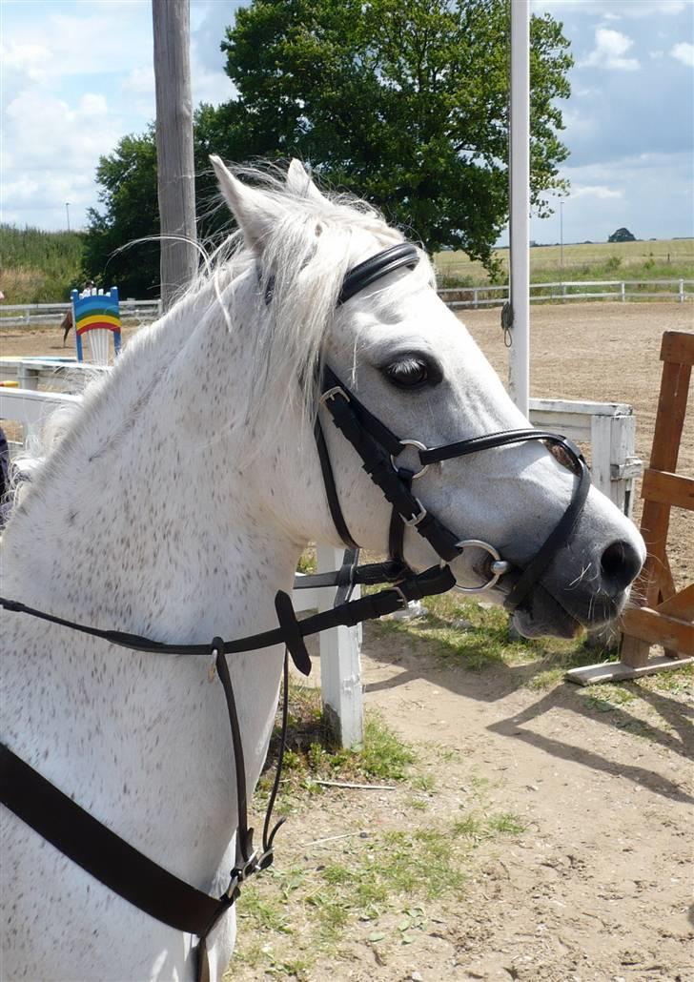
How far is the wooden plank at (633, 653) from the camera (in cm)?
550.4
